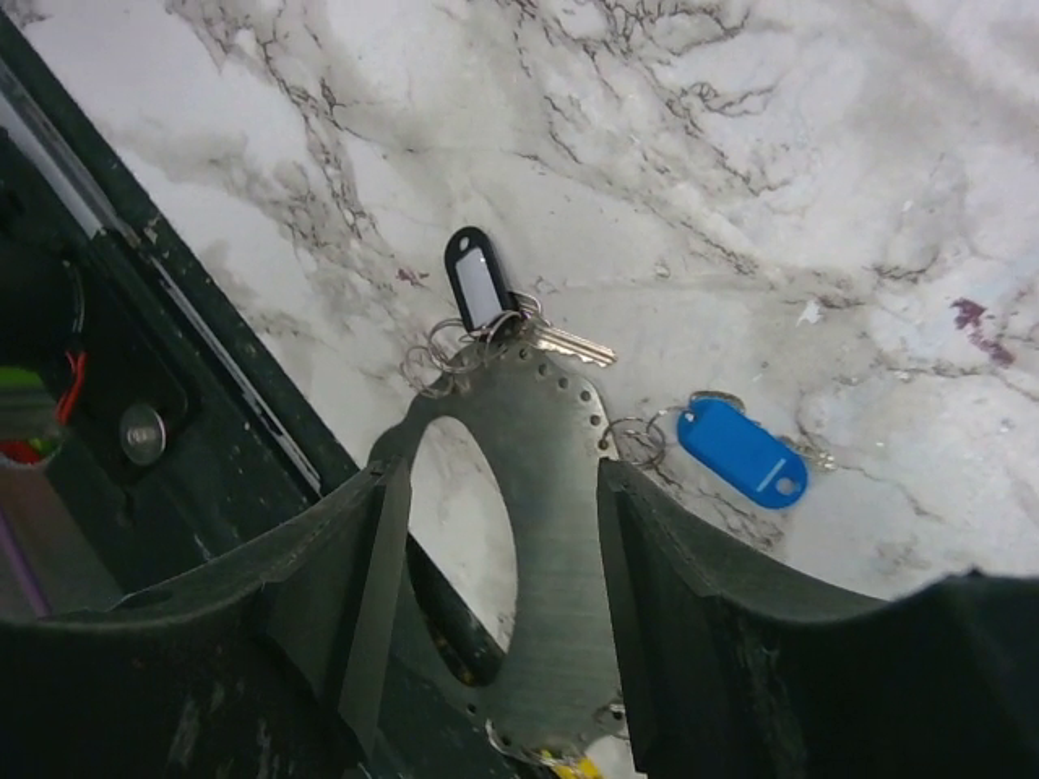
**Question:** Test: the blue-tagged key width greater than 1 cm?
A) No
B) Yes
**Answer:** B) Yes

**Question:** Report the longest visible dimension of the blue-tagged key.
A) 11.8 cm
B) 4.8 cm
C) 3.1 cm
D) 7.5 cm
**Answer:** B) 4.8 cm

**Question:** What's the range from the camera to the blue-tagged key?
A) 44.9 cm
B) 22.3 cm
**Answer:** B) 22.3 cm

